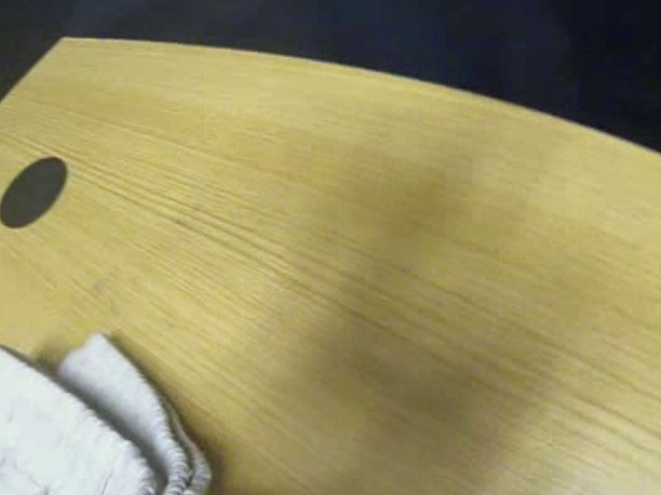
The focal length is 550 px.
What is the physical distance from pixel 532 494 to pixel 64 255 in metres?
0.28

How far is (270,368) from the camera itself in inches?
8.50

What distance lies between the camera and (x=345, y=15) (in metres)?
0.55

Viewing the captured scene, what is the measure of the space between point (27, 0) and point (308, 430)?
1.632ft

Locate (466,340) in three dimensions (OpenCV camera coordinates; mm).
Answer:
(54, 39, 202)

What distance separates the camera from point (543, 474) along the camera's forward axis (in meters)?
0.16

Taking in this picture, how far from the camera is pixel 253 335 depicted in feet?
0.75

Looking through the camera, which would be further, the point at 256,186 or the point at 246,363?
the point at 256,186

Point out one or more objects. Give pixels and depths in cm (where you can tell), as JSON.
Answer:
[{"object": "light wooden table", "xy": [419, 311], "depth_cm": 21.5}, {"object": "gathered elastic waist", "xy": [84, 412]}]

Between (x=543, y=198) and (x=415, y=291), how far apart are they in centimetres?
7.9

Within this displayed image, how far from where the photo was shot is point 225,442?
19.9 centimetres

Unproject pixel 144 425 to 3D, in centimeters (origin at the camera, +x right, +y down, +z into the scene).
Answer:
(-6.8, 7.8, 18.6)

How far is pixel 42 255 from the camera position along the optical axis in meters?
0.30

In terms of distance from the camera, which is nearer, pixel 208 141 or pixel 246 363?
pixel 246 363

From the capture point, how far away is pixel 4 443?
0.639 feet

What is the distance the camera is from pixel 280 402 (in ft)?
0.67

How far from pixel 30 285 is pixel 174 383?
0.14 m

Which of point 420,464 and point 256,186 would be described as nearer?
point 420,464
